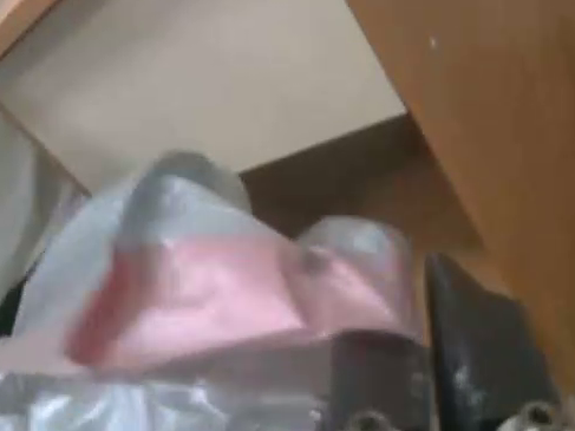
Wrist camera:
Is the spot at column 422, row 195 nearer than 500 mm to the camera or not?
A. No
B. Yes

A. No

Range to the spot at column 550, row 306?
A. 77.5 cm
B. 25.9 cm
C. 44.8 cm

C. 44.8 cm

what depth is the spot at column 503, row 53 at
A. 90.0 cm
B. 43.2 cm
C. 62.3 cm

B. 43.2 cm

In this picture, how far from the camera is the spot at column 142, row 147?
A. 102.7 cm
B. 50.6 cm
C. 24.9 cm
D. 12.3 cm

B. 50.6 cm

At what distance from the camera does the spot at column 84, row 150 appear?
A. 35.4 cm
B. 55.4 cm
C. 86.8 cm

B. 55.4 cm

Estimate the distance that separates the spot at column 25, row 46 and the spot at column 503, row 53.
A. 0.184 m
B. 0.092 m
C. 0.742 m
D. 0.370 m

D. 0.370 m

